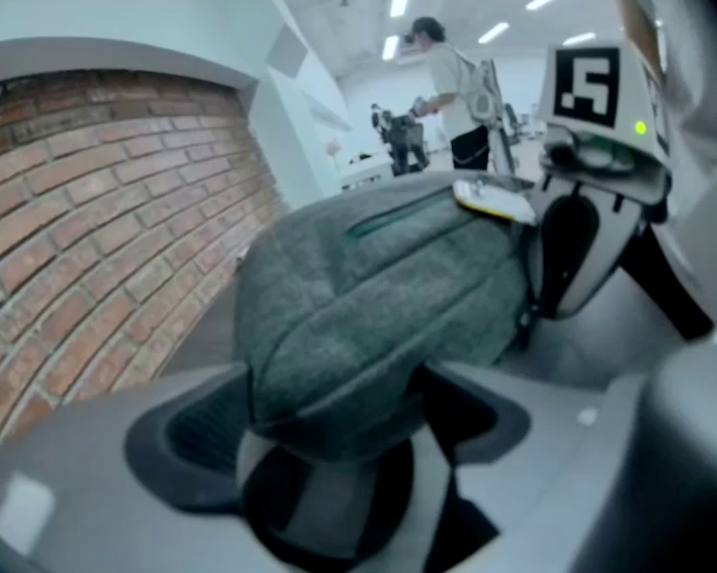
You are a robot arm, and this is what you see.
Which sits further from the lens, the spot at pixel <160, 187> or the grey fabric seen at <361, 296>?
The spot at pixel <160, 187>
Guess how far the spot at pixel <248, 241> is from the lens. Measure in millimetres.
About 634mm
Which is at less depth: the spot at pixel <161, 258> or the spot at pixel <252, 411>?
The spot at pixel <252, 411>
Is the spot at pixel <264, 208> located more distant from the camera compared to the spot at pixel <392, 342>? (yes/no)
Yes
So how far away from us is the spot at pixel <188, 184> in this picture? Measure in millimetres.
About 407mm
